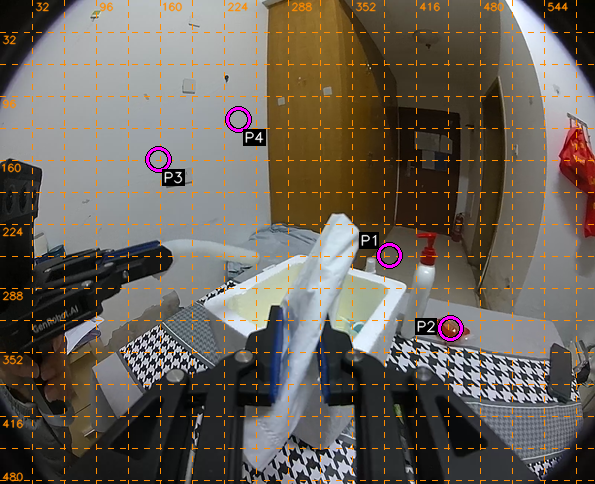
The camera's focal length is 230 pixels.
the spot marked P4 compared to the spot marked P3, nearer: The spot marked P3
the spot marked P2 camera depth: 0.35 m
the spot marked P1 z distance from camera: 2.56 m
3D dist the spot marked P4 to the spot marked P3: 0.62 m
